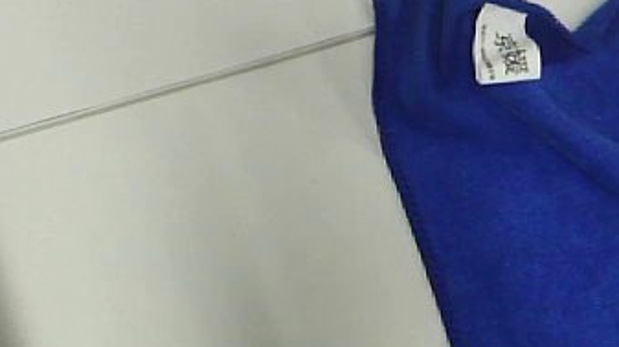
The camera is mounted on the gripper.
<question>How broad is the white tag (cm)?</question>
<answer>2.8 centimetres</answer>
